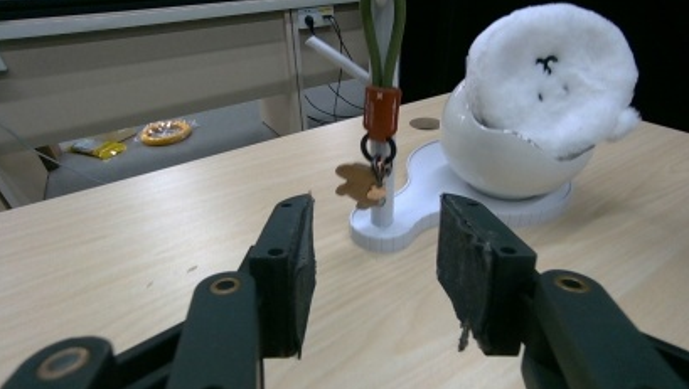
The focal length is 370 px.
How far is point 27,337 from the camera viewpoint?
24.5 centimetres

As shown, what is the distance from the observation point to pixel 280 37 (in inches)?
58.51

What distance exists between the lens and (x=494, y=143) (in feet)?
0.960

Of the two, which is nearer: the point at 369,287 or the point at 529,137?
the point at 369,287

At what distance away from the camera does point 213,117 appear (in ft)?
7.132

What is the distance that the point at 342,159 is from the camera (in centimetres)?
45.0

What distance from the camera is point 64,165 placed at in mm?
1748

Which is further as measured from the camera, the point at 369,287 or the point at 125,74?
the point at 125,74

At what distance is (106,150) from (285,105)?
0.934 m

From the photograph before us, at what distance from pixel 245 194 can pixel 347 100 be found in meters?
1.814

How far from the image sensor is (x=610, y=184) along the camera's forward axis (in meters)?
0.383

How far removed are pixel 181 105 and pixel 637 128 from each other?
1395mm

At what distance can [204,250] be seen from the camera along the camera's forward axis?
0.315 m

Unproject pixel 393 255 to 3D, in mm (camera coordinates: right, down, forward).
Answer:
(40, 50, 302)

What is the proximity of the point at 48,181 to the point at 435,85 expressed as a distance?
5.681 ft

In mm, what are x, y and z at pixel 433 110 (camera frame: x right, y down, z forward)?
(141, -133, 578)

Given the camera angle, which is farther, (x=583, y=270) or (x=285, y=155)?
(x=285, y=155)

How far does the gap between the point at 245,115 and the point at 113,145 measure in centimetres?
70.2

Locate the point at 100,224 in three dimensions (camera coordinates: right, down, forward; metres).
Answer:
(-0.234, 0.029, 0.350)

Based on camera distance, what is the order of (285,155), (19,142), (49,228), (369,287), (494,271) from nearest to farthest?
(494,271) < (369,287) < (49,228) < (285,155) < (19,142)

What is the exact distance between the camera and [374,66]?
0.243 m

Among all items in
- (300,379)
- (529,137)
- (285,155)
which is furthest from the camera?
(285,155)

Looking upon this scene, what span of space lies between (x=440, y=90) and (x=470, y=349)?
1337 mm
